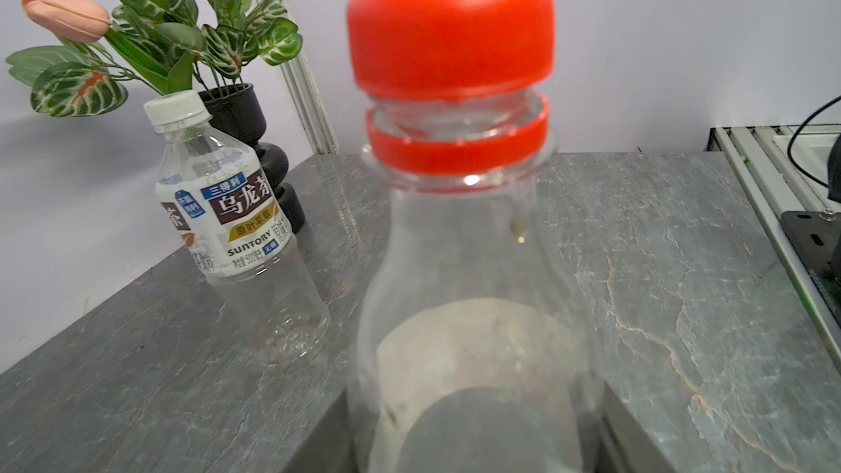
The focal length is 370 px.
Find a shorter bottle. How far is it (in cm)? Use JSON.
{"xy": [214, 192], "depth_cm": 23.6}
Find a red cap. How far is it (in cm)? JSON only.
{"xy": [447, 40], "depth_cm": 5.4}
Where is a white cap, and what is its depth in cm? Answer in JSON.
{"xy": [177, 110], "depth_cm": 22.8}
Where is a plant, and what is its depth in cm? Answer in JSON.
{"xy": [71, 74], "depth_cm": 35.6}
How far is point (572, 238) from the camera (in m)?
0.390
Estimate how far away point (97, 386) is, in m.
0.328
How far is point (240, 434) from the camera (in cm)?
26.8
